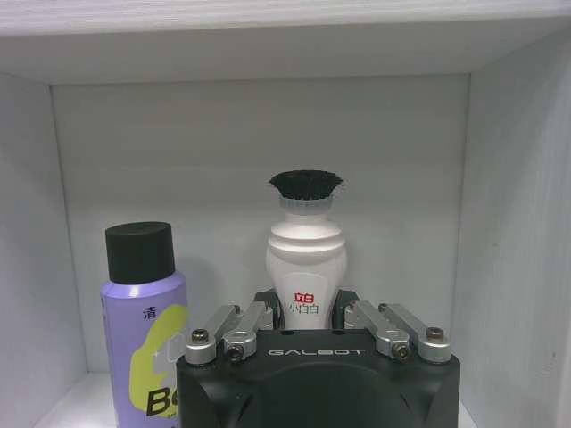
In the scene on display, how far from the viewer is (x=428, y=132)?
0.212m

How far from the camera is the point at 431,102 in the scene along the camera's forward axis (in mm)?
208

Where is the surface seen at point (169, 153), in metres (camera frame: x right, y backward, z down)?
(-0.078, -0.224, -0.042)

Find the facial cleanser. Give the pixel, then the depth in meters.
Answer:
(305, 259), 0.166 meters

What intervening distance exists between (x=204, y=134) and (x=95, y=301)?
14.5 centimetres

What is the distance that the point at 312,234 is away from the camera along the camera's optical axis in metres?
0.167

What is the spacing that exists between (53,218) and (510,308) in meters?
0.263

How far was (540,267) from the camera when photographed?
0.133m

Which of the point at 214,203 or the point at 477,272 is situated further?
the point at 214,203

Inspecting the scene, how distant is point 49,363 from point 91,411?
41 millimetres

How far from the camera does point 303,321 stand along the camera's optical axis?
0.572ft

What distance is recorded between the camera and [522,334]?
0.473 ft

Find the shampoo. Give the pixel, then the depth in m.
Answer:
[144,331], 0.177 m

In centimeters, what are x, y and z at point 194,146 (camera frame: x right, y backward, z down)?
(-6.1, -22.2, -4.6)

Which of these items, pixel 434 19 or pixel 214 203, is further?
pixel 214 203

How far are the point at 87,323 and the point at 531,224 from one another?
0.910 ft

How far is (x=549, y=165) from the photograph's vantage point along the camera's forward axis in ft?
0.424

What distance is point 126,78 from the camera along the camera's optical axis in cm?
20.2

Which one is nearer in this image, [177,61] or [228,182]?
[177,61]
